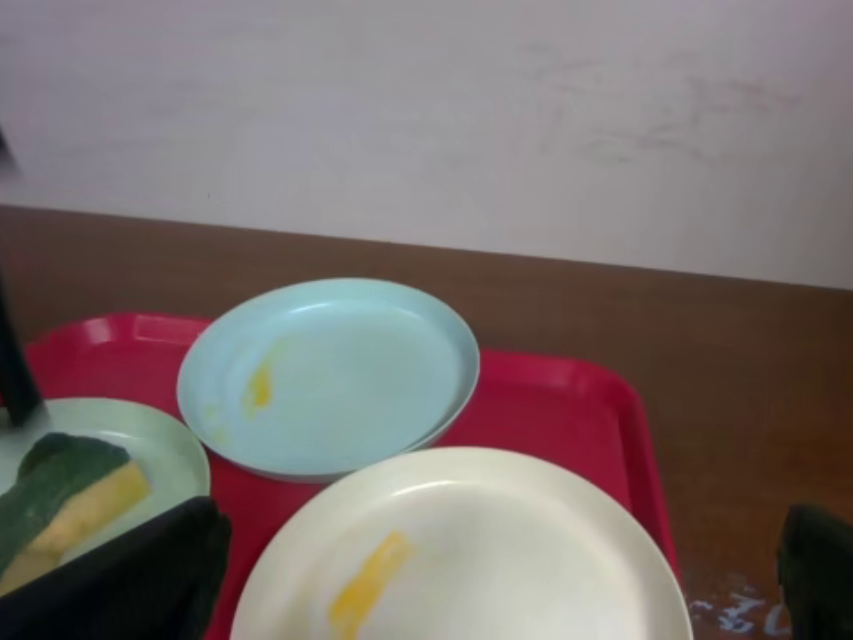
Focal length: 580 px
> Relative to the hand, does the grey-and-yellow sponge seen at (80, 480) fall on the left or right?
left
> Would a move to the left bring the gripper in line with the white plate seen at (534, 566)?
no
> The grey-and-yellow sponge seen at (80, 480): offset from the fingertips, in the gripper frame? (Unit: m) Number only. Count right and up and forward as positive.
-0.199, -0.111, 0.140
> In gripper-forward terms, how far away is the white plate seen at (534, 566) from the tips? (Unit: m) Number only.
0.133
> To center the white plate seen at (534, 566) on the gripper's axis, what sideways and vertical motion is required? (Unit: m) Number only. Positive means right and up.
0.016, -0.155
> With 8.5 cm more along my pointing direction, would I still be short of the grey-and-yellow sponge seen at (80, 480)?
yes
